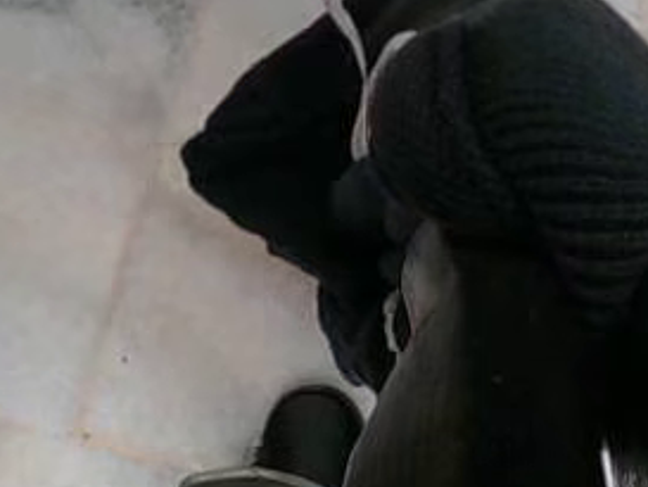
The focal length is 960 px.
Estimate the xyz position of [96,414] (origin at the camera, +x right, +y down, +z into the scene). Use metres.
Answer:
(-0.147, 0.111, 0.658)

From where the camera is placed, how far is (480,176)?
0.249 feet

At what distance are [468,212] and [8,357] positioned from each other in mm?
628

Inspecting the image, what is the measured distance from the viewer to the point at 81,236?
0.66 metres

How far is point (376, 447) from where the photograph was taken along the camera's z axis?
0.07 metres

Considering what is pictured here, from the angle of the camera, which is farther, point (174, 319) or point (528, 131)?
point (174, 319)

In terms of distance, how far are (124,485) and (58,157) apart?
220 mm

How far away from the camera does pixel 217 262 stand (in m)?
0.65

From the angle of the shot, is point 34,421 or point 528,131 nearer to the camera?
point 528,131

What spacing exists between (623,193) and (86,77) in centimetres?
62.1

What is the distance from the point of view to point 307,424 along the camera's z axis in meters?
0.63

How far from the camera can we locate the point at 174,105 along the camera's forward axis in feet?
2.14

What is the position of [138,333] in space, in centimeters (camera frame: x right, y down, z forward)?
(-12.0, 5.9, 65.5)

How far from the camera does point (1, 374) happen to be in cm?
66.1

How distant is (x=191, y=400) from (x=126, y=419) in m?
0.04

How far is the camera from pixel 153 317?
655 millimetres
